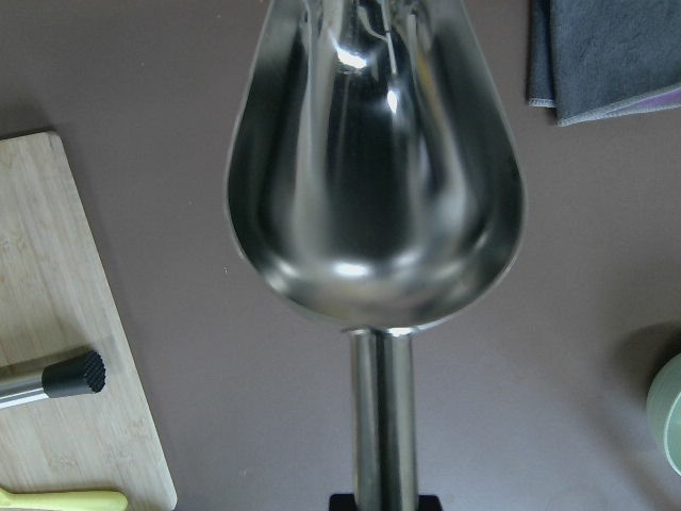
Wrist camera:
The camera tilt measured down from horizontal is 75°.
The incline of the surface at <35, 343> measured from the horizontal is 1°.
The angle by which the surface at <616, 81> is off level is 8°.
